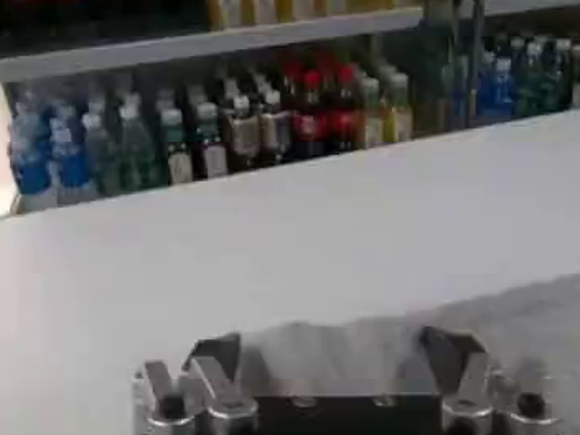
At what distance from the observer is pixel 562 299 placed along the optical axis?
24.7 centimetres

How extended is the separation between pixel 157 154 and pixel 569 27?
3.726 feet

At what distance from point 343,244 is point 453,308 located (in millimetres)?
73

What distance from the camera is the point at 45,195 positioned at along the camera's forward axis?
110.5 cm

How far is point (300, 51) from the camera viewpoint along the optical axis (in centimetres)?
128.1

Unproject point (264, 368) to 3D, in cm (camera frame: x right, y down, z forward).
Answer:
(-1.0, 6.2, 22.5)

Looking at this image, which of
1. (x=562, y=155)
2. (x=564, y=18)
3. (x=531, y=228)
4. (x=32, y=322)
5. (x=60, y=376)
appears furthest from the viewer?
(x=564, y=18)

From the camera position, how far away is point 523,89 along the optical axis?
129.5 cm

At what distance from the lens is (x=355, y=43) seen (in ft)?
4.429

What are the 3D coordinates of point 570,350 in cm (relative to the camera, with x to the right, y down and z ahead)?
(11.5, 5.5, 22.0)

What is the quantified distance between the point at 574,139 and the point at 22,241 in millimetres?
376

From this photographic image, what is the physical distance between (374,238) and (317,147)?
0.930m

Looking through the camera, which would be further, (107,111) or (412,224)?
(107,111)

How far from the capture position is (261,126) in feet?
3.820

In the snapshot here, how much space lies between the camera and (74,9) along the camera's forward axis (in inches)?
38.59

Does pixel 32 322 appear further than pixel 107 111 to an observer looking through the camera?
No

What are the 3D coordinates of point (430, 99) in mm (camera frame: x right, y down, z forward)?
(315, -263, 1208)

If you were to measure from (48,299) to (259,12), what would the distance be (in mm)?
904

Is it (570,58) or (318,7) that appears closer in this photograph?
(318,7)

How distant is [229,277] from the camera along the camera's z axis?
0.914 ft

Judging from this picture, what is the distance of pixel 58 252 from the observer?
0.309m

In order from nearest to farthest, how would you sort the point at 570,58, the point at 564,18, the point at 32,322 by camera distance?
the point at 32,322 → the point at 570,58 → the point at 564,18

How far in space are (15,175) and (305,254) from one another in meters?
0.965
